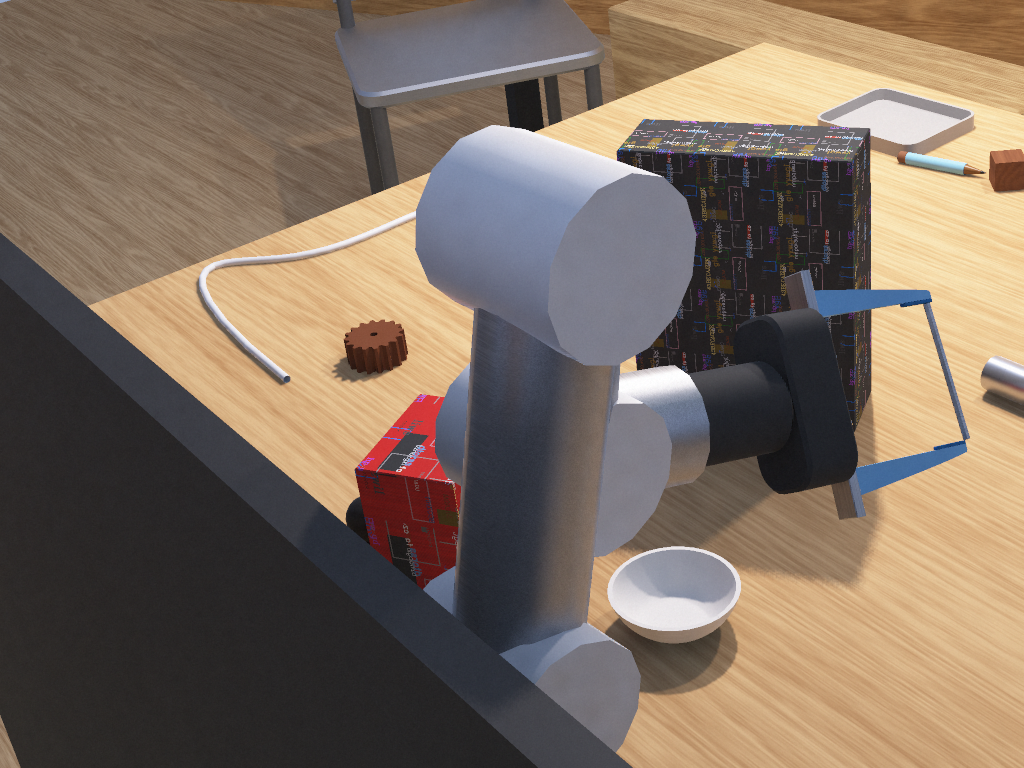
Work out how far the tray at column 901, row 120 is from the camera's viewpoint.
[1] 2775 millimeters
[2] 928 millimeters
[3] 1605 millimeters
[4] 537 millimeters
[3]
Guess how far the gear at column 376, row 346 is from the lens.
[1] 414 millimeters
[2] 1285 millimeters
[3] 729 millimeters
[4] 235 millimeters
[2]
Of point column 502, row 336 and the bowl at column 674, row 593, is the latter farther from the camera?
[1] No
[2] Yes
[2]
